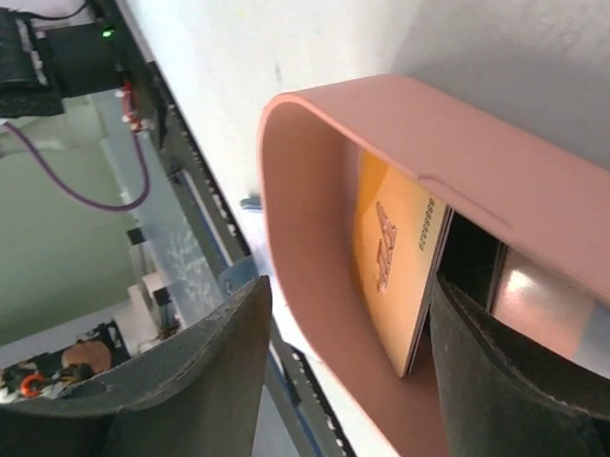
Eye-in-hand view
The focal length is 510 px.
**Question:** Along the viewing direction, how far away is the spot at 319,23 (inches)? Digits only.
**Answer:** 7.8

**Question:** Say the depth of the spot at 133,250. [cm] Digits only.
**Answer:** 94.5

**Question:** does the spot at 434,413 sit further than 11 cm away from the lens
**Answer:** yes

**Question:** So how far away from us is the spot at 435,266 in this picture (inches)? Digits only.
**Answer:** 5.7

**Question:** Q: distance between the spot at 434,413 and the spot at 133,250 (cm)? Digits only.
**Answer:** 85.4

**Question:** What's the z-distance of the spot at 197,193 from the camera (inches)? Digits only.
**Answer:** 18.5

